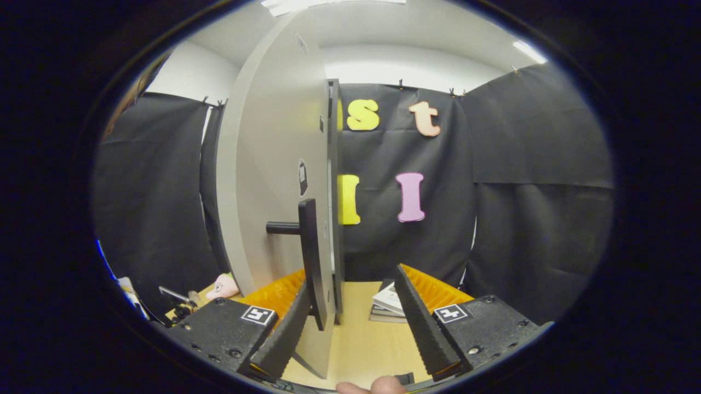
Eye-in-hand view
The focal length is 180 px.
Find the depth of point x=398, y=135.
A: 1572 millimeters
B: 890 millimeters
C: 2776 millimeters
Answer: B: 890 millimeters
What distance is point x=413, y=187 from the camera at?
A: 482 millimeters
B: 258 millimeters
C: 138 millimeters
D: 900 millimeters
Answer: D: 900 millimeters
How far from the camera would you say point x=388, y=116 is?
A: 1316 millimeters
B: 1952 millimeters
C: 599 millimeters
D: 888 millimeters
Answer: D: 888 millimeters
Looking at this photo, what's the depth of point x=398, y=204?
A: 1541 millimeters
B: 919 millimeters
C: 548 millimeters
Answer: B: 919 millimeters
Depth of point x=482, y=183 from the viewer?
A: 1710 millimeters
B: 803 millimeters
C: 1172 millimeters
Answer: B: 803 millimeters
Looking at this photo, what's the depth of point x=367, y=125?
A: 903 millimeters
B: 1750 millimeters
C: 3390 millimeters
Answer: A: 903 millimeters
How far is point x=414, y=248 from me, looking through this camera?
A: 926 millimeters
B: 1797 millimeters
Answer: A: 926 millimeters
I'm wondering how far point x=367, y=125 is from point x=414, y=248.
A: 2693 millimeters
B: 467 millimeters
C: 837 millimeters
D: 1501 millimeters
Answer: C: 837 millimeters
